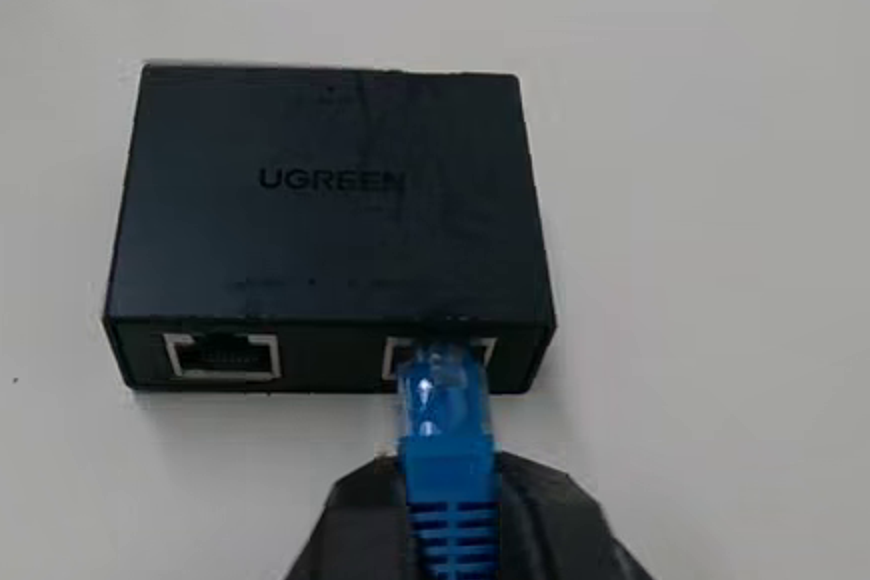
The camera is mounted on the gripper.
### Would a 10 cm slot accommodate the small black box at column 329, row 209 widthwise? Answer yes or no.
yes

